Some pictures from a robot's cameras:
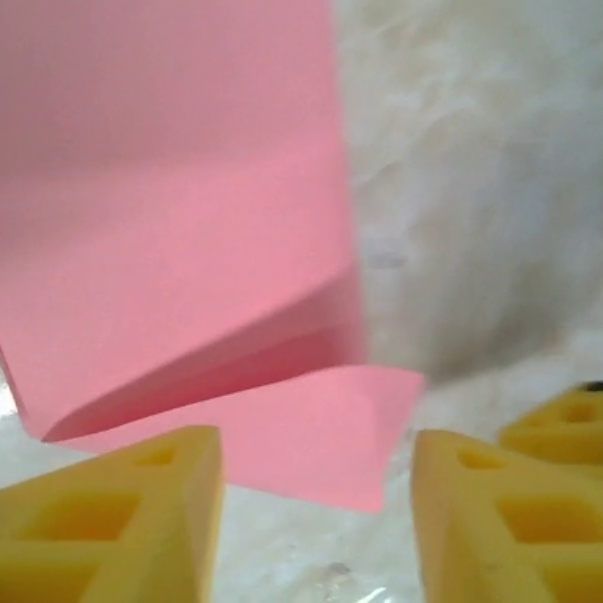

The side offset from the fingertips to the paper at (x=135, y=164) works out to 40 mm to the left.
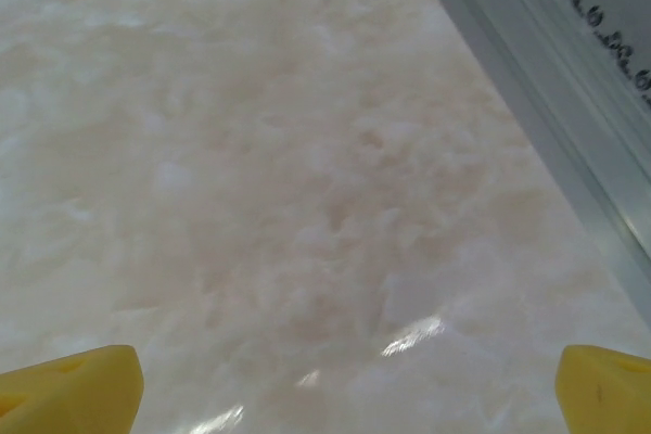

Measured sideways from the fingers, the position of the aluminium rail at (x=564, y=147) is 133 mm to the right.
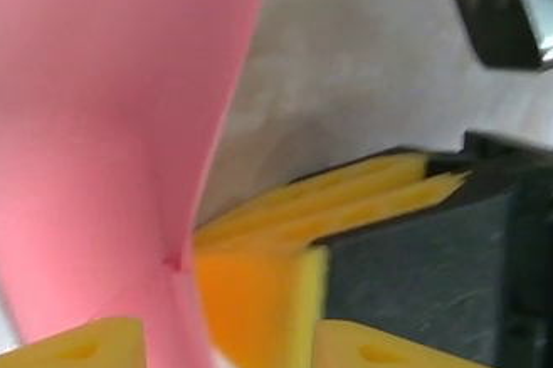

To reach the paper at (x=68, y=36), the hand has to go left.
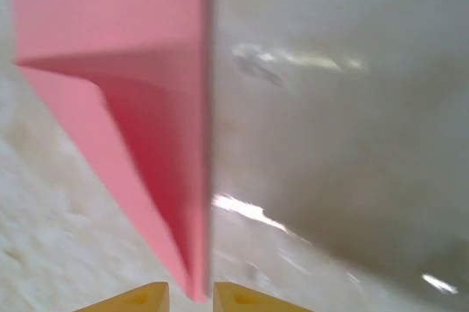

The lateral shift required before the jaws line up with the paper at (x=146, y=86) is 16 mm to the left.
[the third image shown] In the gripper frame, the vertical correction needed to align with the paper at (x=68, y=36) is 25 mm up.
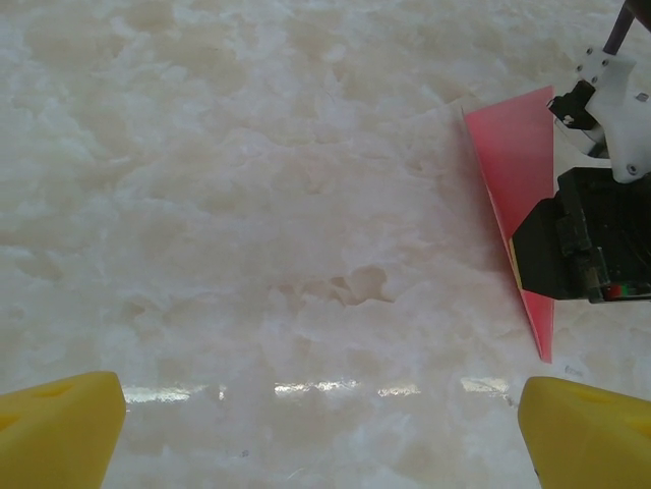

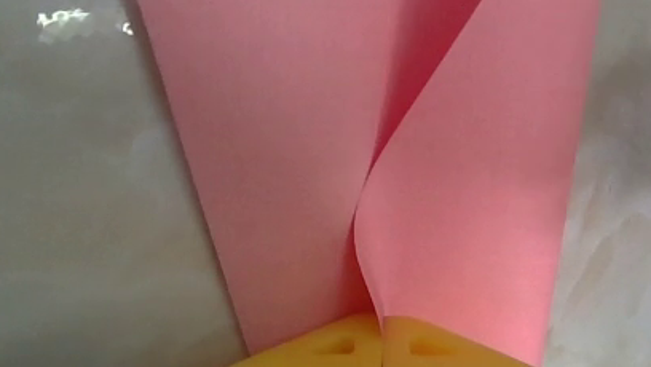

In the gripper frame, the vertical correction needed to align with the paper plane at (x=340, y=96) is 39 mm up.
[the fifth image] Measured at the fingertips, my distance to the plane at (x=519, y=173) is 264 mm.
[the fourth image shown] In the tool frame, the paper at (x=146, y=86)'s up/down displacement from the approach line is 44 mm up.
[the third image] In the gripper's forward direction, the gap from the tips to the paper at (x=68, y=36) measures 60 mm.
